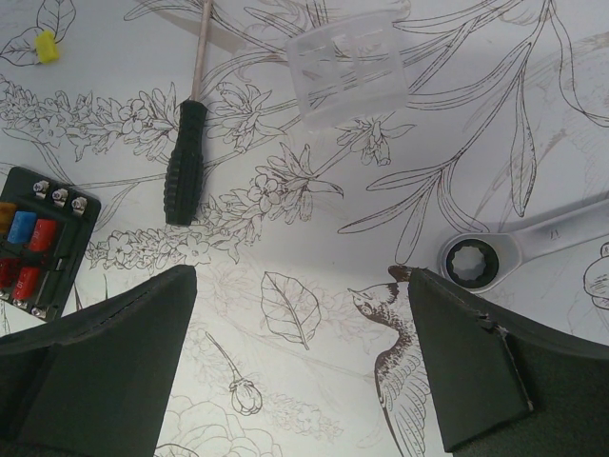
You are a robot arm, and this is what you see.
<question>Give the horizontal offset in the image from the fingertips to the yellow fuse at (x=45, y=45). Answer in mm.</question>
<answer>left by 171 millimetres</answer>
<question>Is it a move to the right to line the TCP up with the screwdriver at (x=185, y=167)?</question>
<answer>no</answer>
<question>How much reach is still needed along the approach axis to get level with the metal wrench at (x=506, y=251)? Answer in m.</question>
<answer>0.033 metres</answer>
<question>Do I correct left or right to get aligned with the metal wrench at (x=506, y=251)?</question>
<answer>right</answer>
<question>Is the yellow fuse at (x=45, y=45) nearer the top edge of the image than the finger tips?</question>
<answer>yes</answer>
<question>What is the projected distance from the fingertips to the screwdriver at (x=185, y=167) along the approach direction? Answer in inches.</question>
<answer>3.3 inches</answer>
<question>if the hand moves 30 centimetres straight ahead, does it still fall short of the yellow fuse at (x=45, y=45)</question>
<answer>no</answer>
